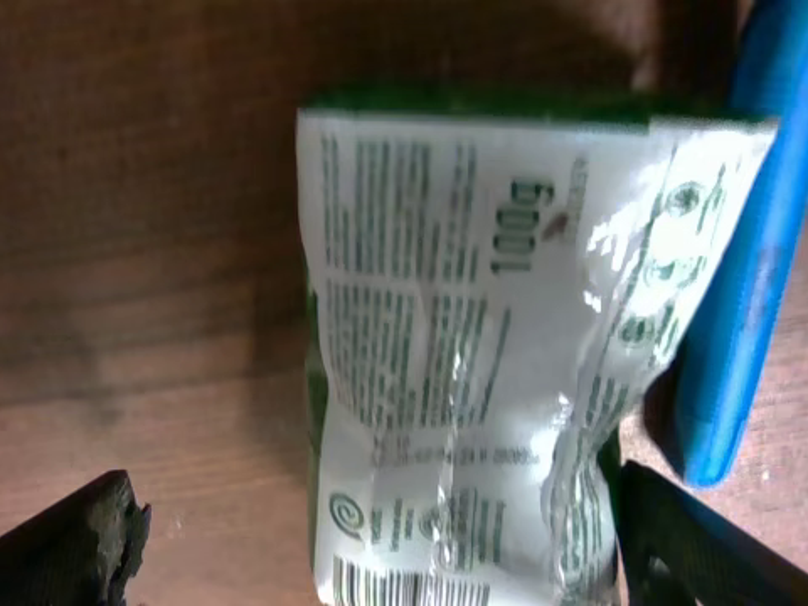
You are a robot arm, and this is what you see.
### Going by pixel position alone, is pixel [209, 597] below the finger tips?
yes

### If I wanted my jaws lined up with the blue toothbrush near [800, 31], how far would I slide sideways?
right 54 millimeters

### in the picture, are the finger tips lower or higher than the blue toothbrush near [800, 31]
lower

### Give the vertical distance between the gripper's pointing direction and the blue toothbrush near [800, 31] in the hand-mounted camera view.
up 74 millimeters

